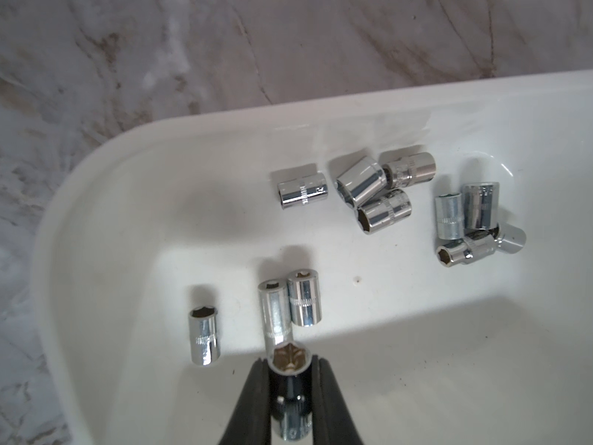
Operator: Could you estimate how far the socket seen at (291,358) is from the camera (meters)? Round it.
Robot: 0.08m
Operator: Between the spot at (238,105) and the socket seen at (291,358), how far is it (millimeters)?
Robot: 114mm
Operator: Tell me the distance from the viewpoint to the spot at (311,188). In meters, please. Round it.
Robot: 0.13m
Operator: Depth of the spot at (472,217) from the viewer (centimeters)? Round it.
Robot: 15cm
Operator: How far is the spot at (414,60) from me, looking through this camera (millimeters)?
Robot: 144mm
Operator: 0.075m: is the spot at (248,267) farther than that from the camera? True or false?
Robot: true
